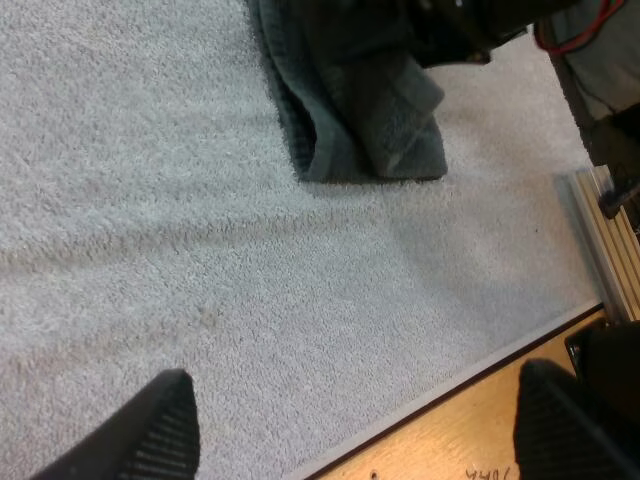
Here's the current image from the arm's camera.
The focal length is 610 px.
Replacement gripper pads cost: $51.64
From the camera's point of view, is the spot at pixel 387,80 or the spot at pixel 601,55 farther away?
the spot at pixel 601,55
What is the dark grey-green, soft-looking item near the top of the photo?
A piece of cloth
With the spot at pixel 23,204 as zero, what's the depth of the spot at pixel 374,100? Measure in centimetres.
10.5 cm
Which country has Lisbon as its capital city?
Lisbon is the capital of Portugal.
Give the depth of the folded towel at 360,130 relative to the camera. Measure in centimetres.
40.1 cm
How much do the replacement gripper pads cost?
The replacement gripper pads cost $51.64.
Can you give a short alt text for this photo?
Dark cloth on a pale grey fuzzy surface
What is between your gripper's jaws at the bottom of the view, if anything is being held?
Nothing is being held
